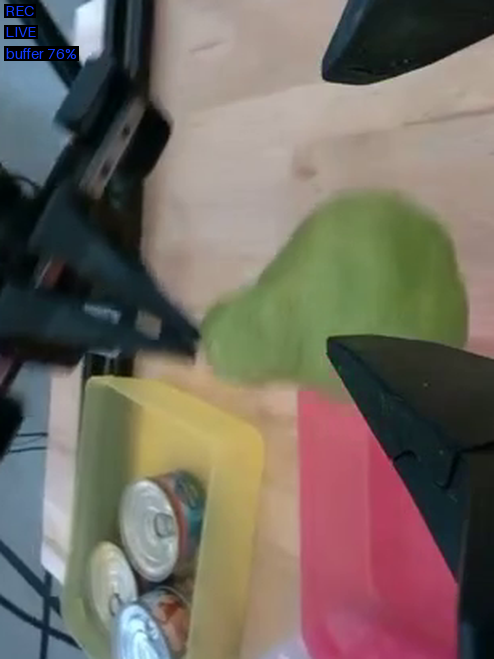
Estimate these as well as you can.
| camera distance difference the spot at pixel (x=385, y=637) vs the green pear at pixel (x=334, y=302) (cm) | 19 |
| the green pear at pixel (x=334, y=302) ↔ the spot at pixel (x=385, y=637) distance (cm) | 29 |
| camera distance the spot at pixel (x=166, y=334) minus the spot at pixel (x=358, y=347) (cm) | 10 |
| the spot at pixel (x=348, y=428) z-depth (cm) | 36 |
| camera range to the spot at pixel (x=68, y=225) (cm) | 19 |
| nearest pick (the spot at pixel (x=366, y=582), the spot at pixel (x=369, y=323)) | spot at pixel (x=369, y=323) |
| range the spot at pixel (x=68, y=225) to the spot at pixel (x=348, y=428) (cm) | 24 |
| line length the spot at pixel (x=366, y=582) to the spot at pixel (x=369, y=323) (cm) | 29 |
